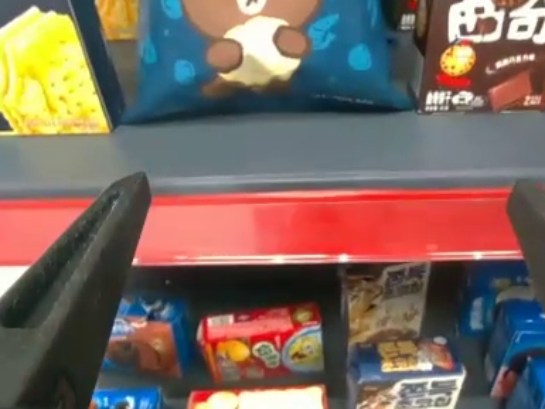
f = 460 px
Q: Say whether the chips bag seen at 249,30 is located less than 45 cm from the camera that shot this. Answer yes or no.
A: yes
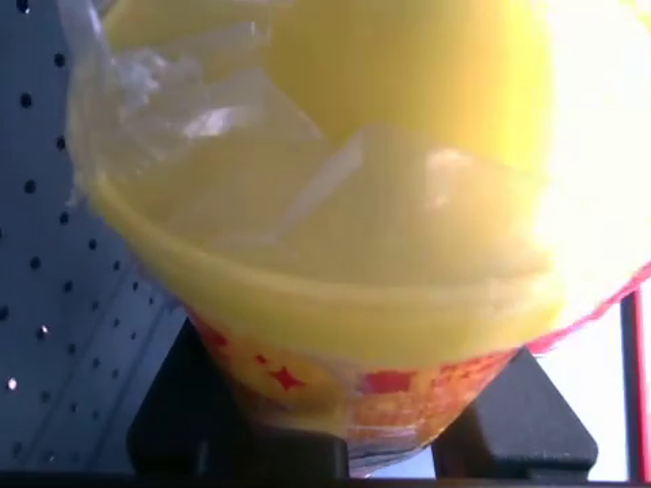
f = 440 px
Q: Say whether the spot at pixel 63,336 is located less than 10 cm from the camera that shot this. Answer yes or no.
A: no
